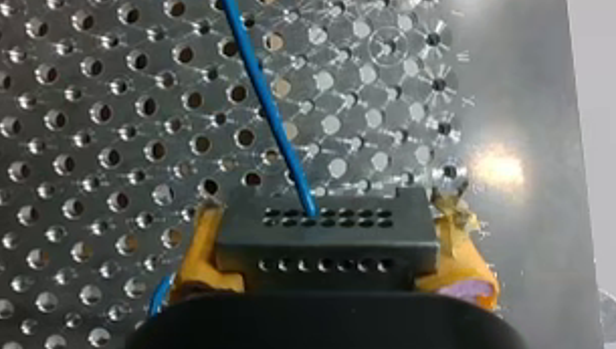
What is the depth value of the surface at (415,17)?
Options: 45.5 centimeters | 27.1 centimeters | 127.7 centimeters | 76.2 centimeters
=> 27.1 centimeters
What's the distance from my viewpoint to the surface at (532,45)?
Options: 27.3 centimeters | 40.4 centimeters
=> 27.3 centimeters
Let me know the depth of the surface at (7,156).
Options: 27.3 centimeters | 76.2 centimeters | 45.6 centimeters
=> 27.3 centimeters
Can you tell how far the surface at (63,162) is from the camera?
Options: 27.6 centimeters | 48.0 centimeters
=> 27.6 centimeters
If I'm looking through this camera, how far away is the surface at (116,176)?
Options: 49.2 centimeters | 27.4 centimeters | 15.3 centimeters | 88.3 centimeters
=> 27.4 centimeters
What is the distance between the camera and the surface at (350,122)?
Options: 41.1 centimeters | 27.4 centimeters
=> 27.4 centimeters
How far into the scene is the surface at (174,109), counting from the camera?
Options: 100.5 centimeters | 27.2 centimeters | 52.3 centimeters
=> 27.2 centimeters
If you stretched a string from the surface at (7,156) straight to the surface at (532,45), how long would it be?
Options: 52.5 centimeters | 252.0 centimeters | 115.0 centimeters | 23.9 centimeters
=> 23.9 centimeters
